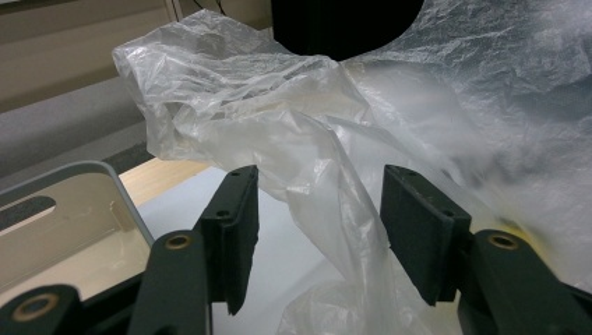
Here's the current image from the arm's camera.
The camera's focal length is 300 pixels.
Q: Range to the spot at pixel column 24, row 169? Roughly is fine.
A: 1.42 metres
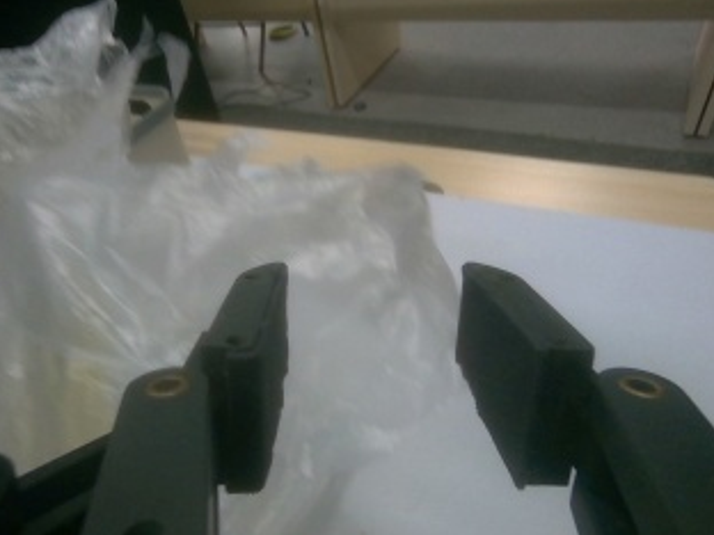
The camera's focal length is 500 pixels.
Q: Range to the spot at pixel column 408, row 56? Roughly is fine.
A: 2.19 metres
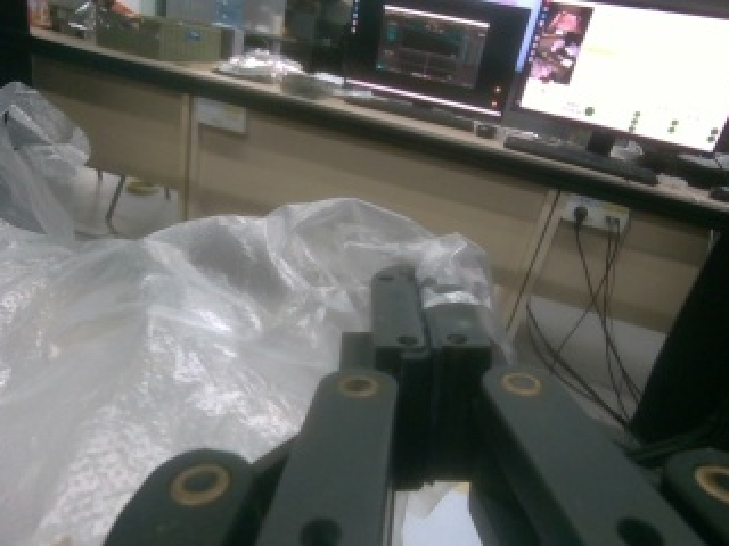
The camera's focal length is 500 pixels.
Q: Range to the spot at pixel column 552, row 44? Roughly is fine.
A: 1.52 metres
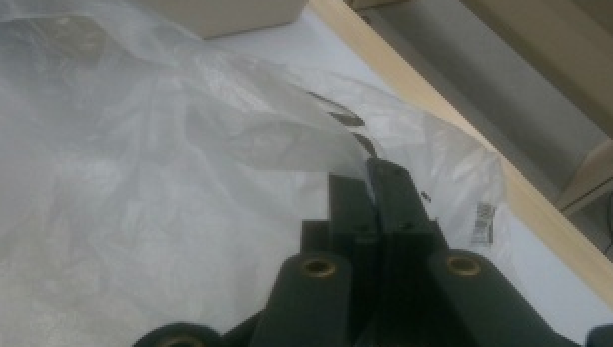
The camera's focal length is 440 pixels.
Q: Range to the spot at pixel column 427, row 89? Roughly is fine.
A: 0.50 metres
